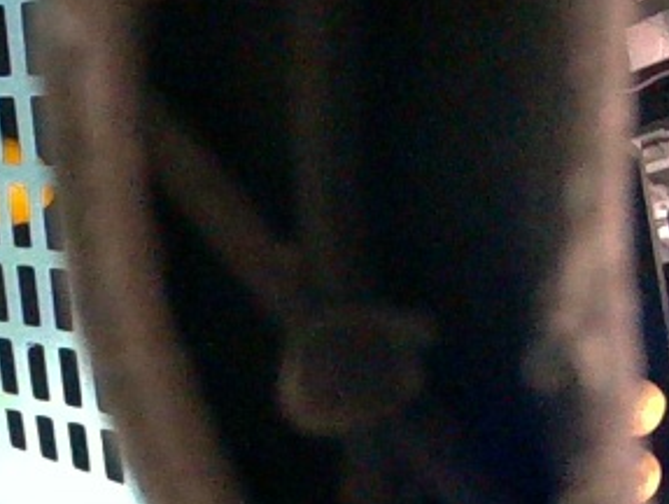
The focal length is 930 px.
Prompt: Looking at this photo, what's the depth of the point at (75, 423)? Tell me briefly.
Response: 298 millimetres or so.

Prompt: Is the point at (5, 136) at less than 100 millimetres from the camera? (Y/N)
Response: N

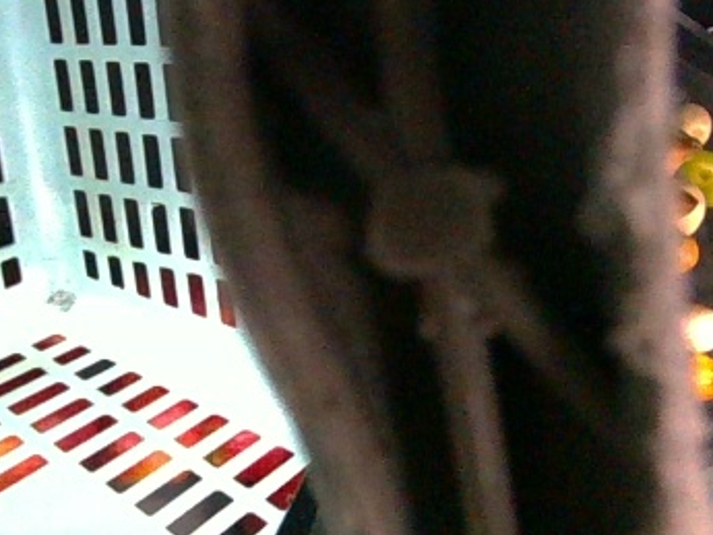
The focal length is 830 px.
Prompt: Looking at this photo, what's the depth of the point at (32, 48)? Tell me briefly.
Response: 316 millimetres or so.

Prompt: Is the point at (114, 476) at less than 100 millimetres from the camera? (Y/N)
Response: N

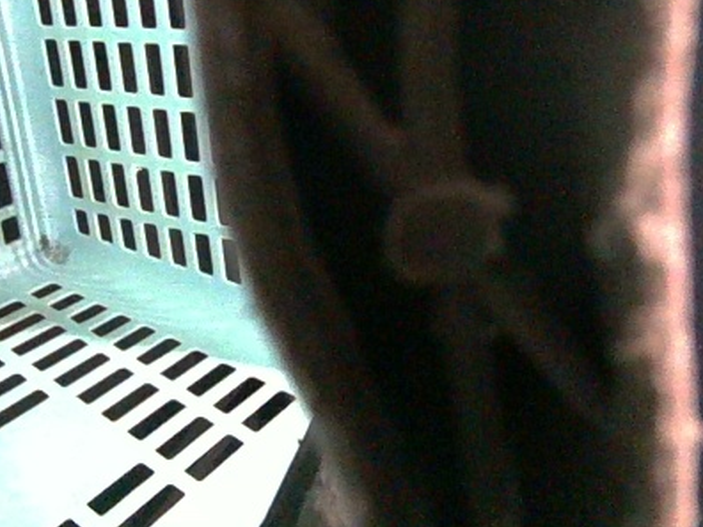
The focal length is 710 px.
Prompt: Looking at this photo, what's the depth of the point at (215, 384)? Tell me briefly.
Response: 269 millimetres or so.

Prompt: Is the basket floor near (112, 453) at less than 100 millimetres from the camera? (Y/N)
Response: N

